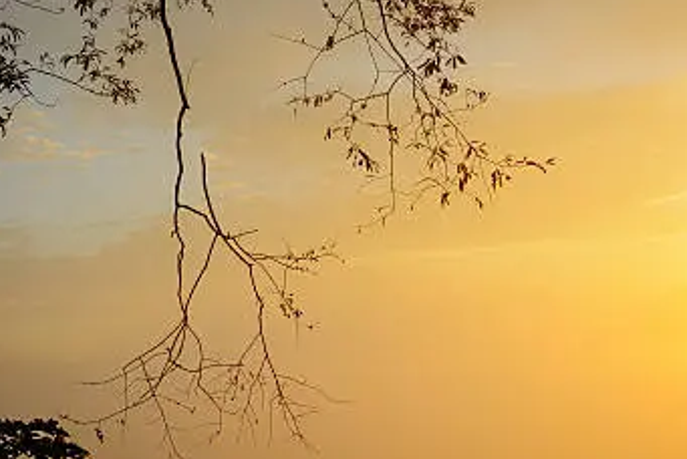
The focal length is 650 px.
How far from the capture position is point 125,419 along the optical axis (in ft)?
15.1

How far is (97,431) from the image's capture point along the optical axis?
4.75 metres

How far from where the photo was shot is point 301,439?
4.41 meters

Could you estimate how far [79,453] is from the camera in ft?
14.3
